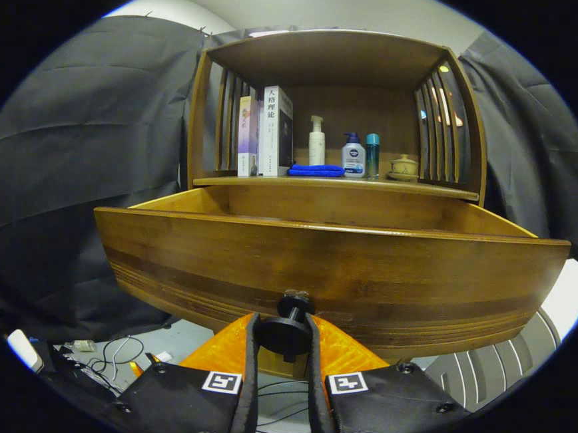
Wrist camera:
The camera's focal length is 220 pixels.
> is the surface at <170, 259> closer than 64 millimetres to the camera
No
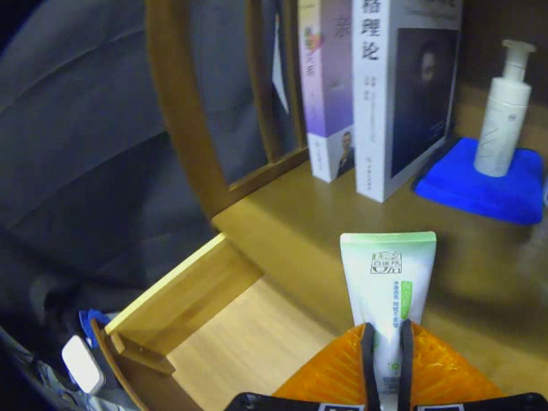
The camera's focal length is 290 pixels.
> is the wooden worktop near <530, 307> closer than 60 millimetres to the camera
No
